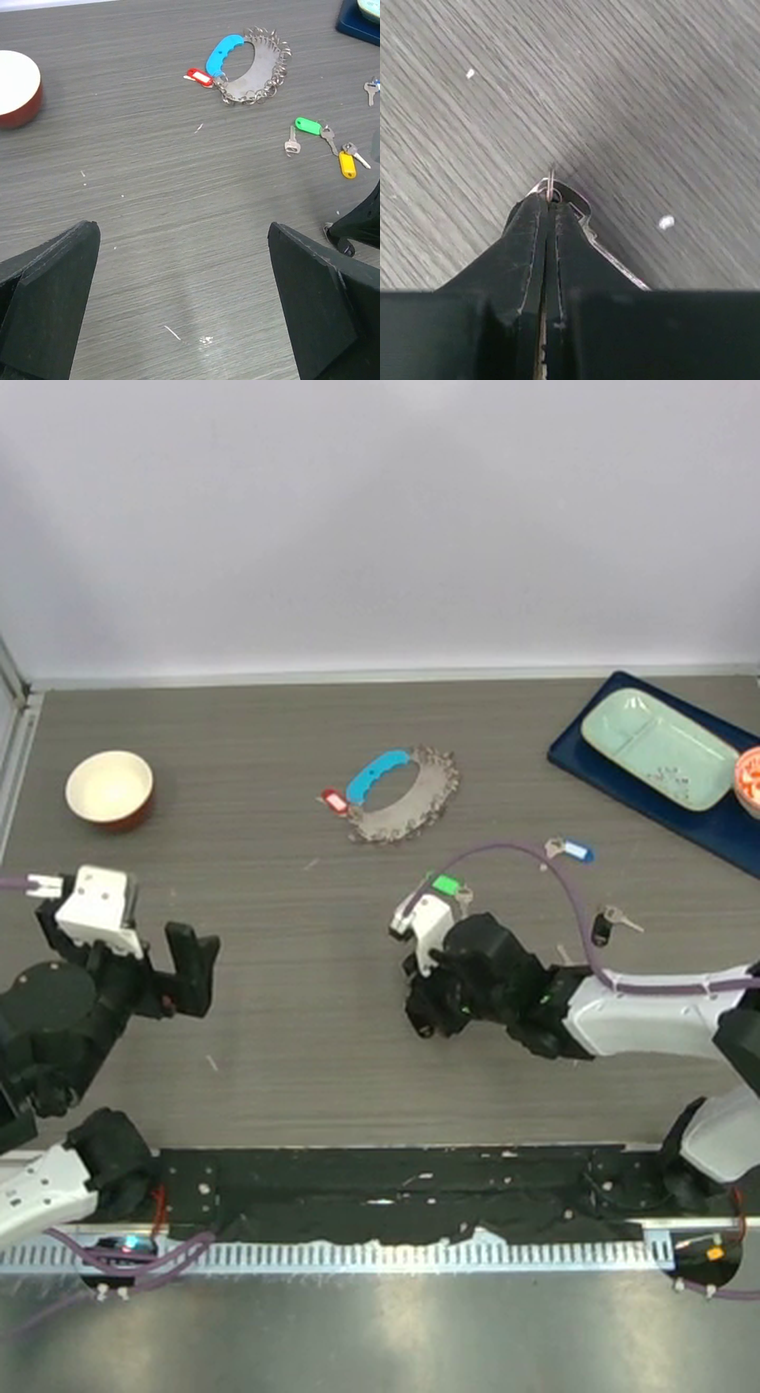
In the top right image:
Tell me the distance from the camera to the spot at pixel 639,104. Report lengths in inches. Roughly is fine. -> 6
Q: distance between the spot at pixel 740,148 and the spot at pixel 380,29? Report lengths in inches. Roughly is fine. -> 5
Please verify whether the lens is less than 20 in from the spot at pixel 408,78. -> Yes
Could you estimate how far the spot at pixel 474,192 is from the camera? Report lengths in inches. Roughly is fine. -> 6
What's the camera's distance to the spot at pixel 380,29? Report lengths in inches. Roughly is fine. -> 6
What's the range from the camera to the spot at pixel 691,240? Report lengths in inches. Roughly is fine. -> 6
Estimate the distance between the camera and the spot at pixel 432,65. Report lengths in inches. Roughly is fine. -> 6
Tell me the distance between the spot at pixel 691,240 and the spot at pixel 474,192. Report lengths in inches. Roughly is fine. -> 3
